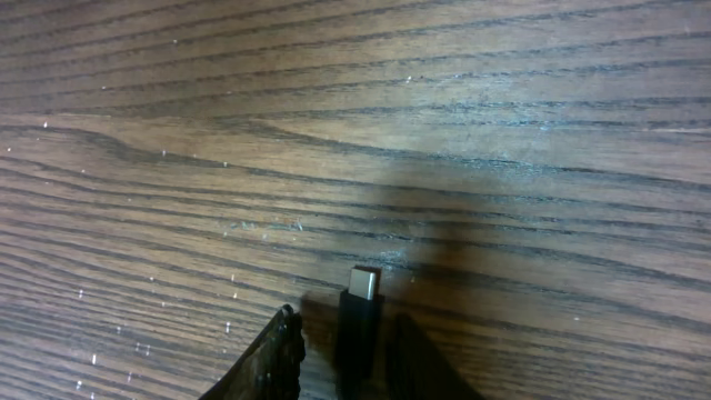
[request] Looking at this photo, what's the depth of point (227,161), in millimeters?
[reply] Around 117 millimeters
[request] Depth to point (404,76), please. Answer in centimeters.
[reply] Around 11 centimeters
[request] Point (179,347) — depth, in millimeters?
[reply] Around 117 millimeters
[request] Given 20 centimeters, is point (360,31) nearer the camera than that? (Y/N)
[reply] Y
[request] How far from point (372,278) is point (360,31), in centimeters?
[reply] Around 7 centimeters
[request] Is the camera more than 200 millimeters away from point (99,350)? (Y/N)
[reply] N
